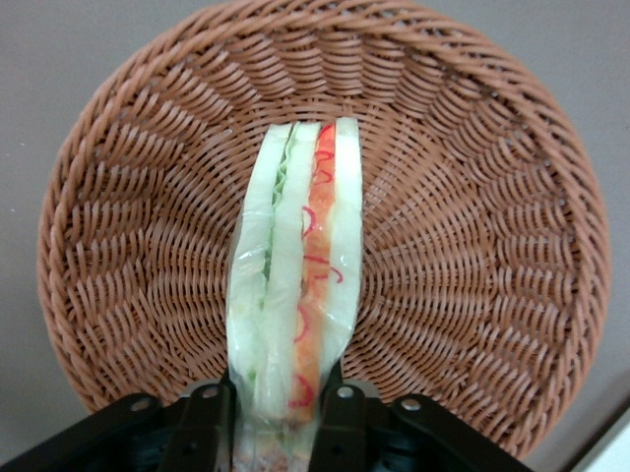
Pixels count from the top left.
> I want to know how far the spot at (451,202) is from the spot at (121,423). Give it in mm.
Close to 193 mm.
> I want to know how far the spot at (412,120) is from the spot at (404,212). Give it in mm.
Close to 53 mm.
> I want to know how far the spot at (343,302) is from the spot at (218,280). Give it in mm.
Close to 125 mm.
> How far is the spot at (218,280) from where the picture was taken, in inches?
9.4 in.
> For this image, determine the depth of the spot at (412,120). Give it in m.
0.217 m, roughly.
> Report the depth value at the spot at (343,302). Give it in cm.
Depth: 13.6 cm.
